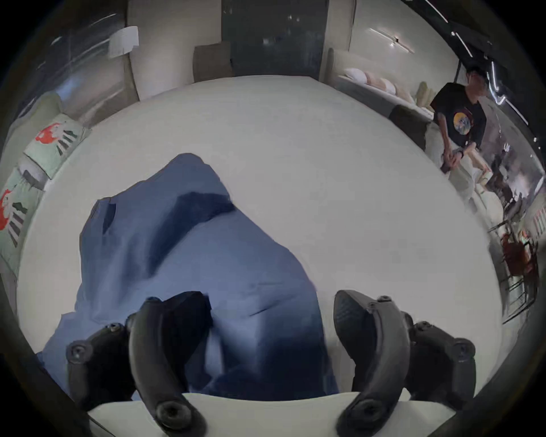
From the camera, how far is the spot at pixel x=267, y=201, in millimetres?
approximately 145 mm

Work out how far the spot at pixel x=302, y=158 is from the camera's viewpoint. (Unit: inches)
approximately 7.3 in

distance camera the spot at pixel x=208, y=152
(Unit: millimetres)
approximately 188 mm

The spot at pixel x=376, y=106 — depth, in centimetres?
approximately 114.1 cm

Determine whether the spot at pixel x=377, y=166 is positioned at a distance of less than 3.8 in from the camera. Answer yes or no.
no

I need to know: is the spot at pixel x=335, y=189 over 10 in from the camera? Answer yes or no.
no

